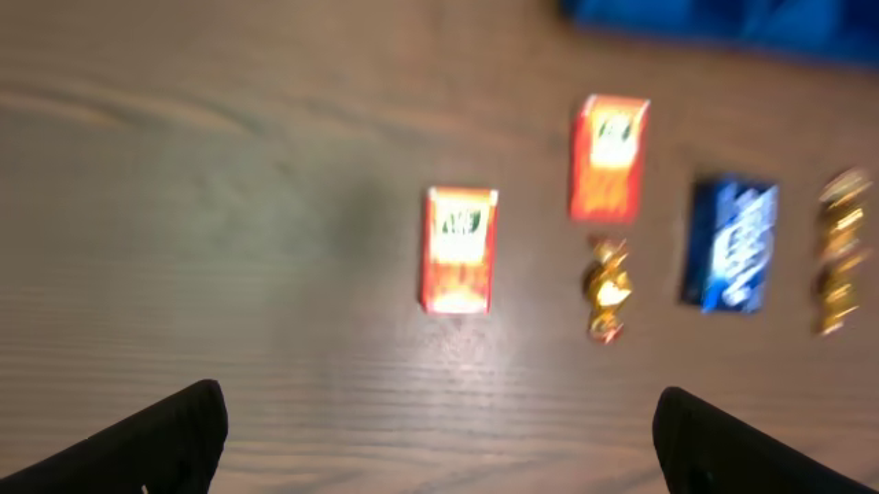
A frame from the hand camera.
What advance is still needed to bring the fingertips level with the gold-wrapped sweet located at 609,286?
15.0 cm
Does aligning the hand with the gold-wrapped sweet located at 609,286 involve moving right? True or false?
true
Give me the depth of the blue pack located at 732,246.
24.1 cm
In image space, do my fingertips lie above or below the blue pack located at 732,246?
below
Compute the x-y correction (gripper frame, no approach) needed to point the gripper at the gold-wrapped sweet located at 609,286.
right by 9.1 cm / down by 5.6 cm
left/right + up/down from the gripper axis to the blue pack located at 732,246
right by 15.5 cm / down by 3.2 cm
